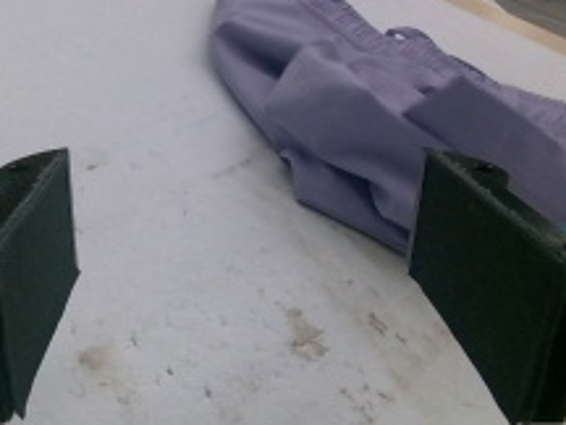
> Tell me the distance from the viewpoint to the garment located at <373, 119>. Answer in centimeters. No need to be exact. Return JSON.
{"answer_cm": 24}
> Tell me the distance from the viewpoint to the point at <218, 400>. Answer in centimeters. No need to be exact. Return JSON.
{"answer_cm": 18}
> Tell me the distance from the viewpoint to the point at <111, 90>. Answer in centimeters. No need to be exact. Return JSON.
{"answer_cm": 30}
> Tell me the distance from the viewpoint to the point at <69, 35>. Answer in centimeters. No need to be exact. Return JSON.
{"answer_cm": 34}
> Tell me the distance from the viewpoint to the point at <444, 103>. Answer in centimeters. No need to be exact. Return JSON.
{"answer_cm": 23}
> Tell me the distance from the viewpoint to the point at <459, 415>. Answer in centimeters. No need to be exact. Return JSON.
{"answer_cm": 20}
